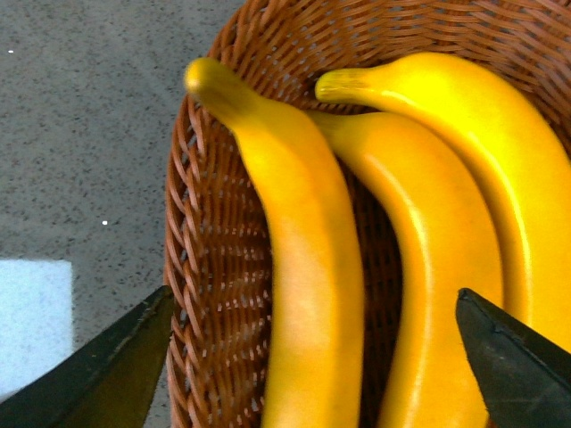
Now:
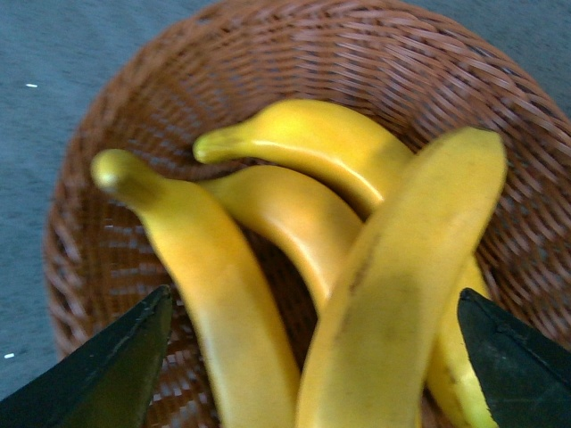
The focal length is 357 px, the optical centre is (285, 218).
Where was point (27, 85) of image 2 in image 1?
out of view
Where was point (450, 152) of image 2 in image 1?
out of view
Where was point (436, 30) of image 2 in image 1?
out of view
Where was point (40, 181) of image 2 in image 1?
hidden
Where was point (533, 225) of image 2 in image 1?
out of view
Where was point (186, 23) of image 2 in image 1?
out of view
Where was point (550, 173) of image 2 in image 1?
out of view
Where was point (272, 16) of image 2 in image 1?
out of view
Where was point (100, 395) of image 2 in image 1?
on the gripper
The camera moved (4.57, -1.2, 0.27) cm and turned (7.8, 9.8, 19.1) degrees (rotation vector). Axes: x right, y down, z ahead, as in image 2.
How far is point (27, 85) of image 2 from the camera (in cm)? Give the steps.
In image 1: out of view, so can't triangulate
Depth ≈ 25.6 cm
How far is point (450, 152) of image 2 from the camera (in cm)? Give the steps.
In image 1: out of view, so can't triangulate
Depth ≈ 13.4 cm
